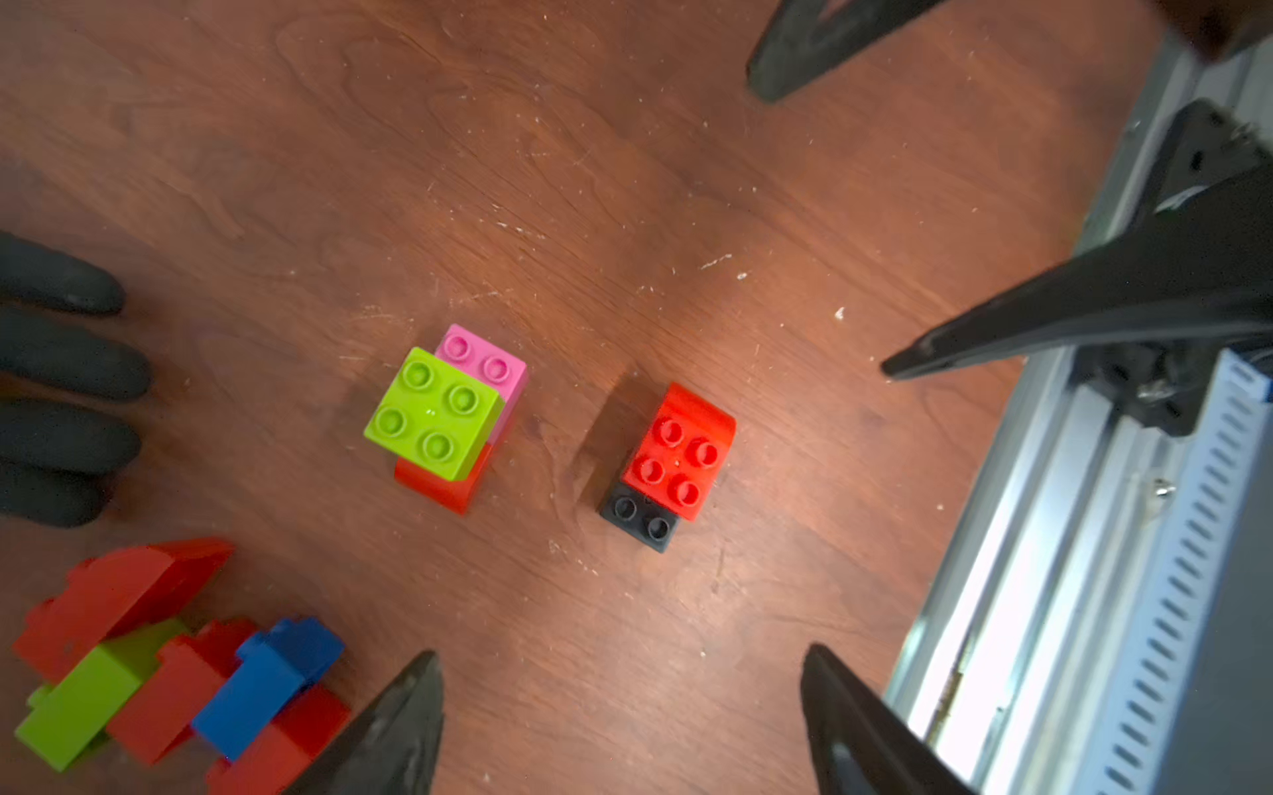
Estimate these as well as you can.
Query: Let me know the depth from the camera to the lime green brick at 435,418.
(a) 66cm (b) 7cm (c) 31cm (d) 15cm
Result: d
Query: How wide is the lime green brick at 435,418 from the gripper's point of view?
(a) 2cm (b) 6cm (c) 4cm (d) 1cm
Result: c
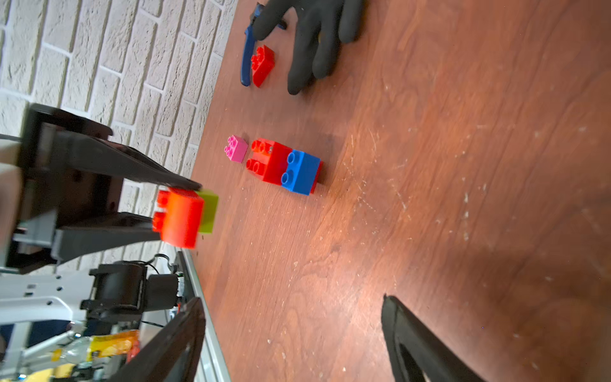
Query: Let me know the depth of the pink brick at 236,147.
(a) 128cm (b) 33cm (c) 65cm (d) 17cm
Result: b
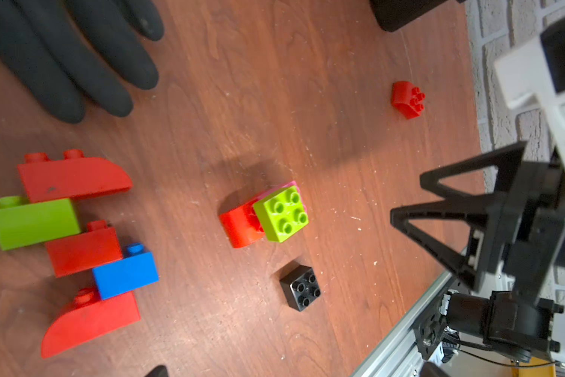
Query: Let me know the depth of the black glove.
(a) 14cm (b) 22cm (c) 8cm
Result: a
